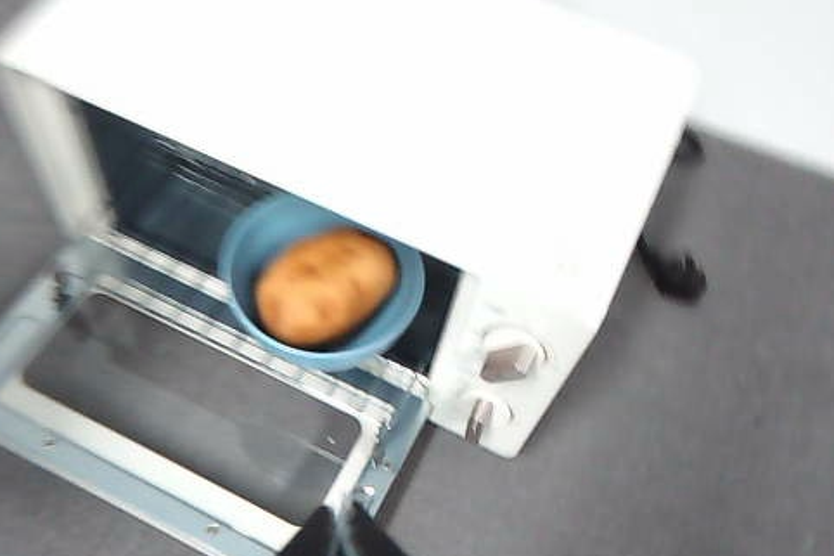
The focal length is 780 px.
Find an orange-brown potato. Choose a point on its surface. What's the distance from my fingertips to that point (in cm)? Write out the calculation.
Where the fingertips would meet: pixel (345, 522), depth ≈ 13.4 cm
Orange-brown potato: pixel (327, 286), depth ≈ 45.7 cm
Forward = object depth − fingertip depth = 45.7 − 13.4 = 32.3 cm
Right of the fingertips ≈ -1.1 cm
Down from the fingertips ≈ -7.6 cm
Distance = √(forward² + right² + down²) = √(32.3² + (-1.1)² + (-7.6)²) = 33.2 cm
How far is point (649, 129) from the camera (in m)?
0.441
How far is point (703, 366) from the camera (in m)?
0.609
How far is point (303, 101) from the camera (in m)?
0.432
